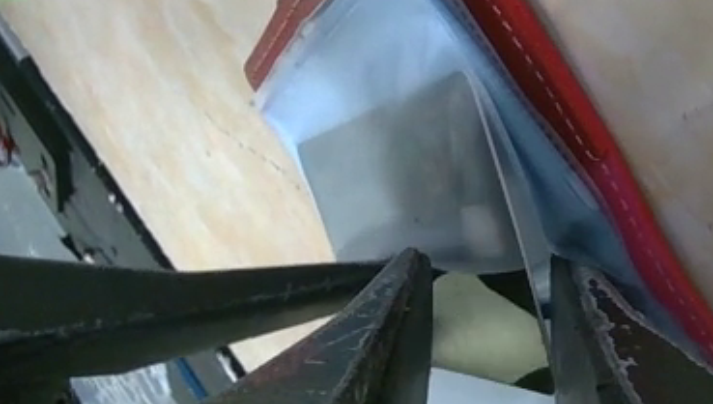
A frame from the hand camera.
Q: What is the depth value of the surface at (x=172, y=58)?
Options: 27 centimeters | 51 centimeters | 97 centimeters
A: 27 centimeters
Q: Where along the depth axis is the surface at (x=105, y=128), counting from the camera?
Options: 37 centimeters | 18 centimeters
A: 37 centimeters
Q: Would you say the surface at (x=377, y=151) sits under 10 centimeters away from the camera?
Options: Yes | No
A: No
Q: How much distance separates the camera from the surface at (x=684, y=107)?
Options: 3 centimeters | 11 centimeters | 5 centimeters
A: 11 centimeters
Q: Quick one: the surface at (x=39, y=298) or the surface at (x=625, y=360), which is farther out from the camera?
Options: the surface at (x=625, y=360) | the surface at (x=39, y=298)
A: the surface at (x=39, y=298)
Q: So how far away from us is the surface at (x=298, y=391) in this picture?
Options: 5 centimeters | 16 centimeters | 9 centimeters | 28 centimeters
A: 9 centimeters
